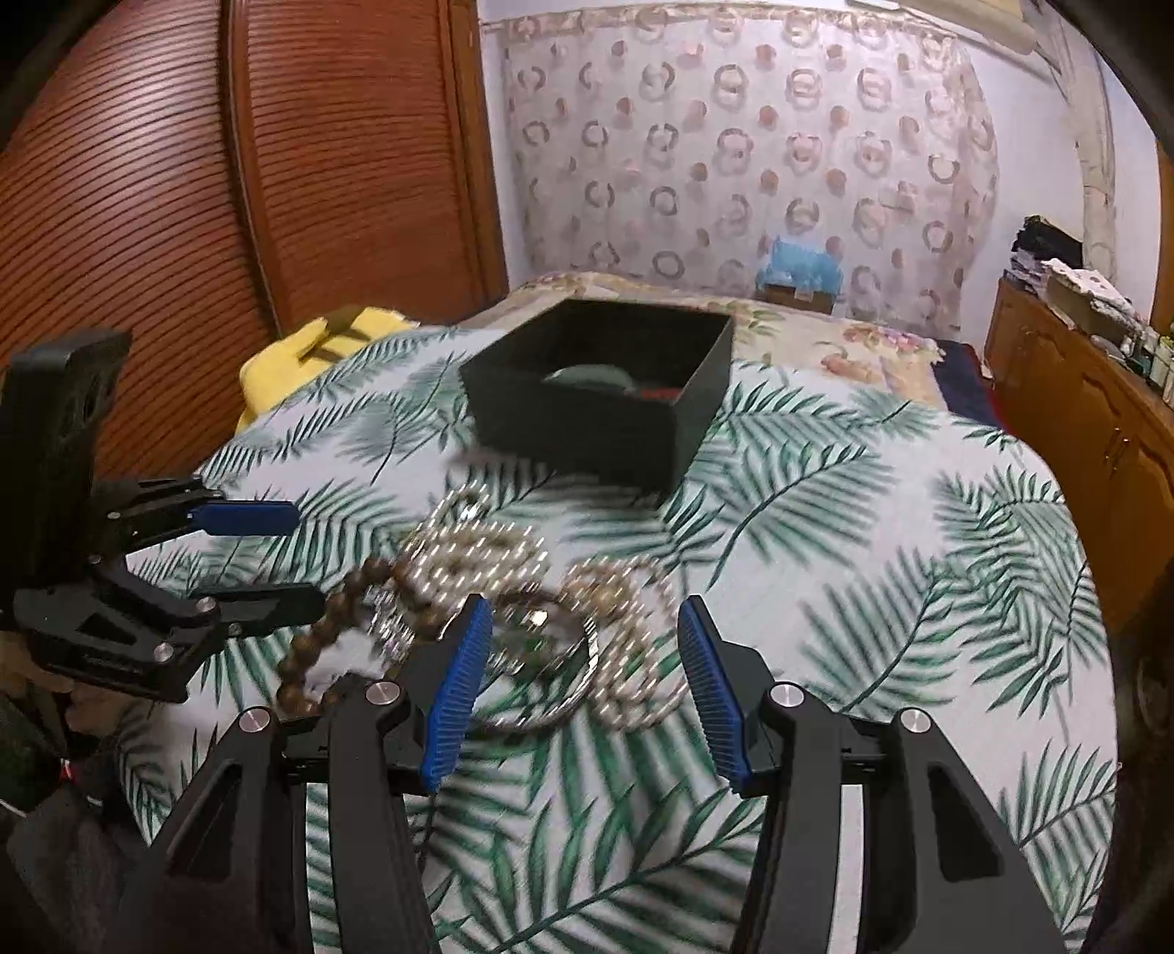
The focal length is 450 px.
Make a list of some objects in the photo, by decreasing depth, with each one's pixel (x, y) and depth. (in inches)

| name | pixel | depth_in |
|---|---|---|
| blue plastic bag | [797, 266] | 64.2 |
| cardboard box | [824, 303] | 61.3 |
| floral bedspread | [890, 360] | 37.7 |
| yellow cloth | [268, 377] | 21.6 |
| black box | [649, 444] | 8.3 |
| brown bead bracelet | [304, 650] | 6.5 |
| silver bangle | [560, 712] | 5.9 |

